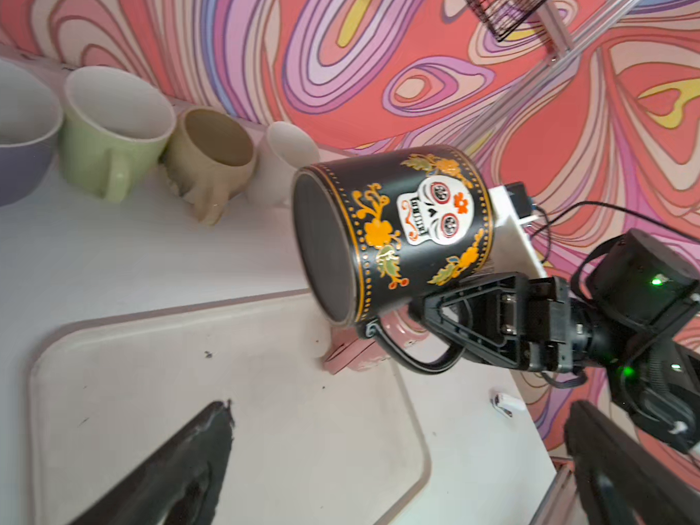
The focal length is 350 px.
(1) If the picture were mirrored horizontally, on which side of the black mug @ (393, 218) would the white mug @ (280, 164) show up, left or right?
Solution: right
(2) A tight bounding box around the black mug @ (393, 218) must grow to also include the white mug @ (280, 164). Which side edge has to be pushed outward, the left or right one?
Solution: left
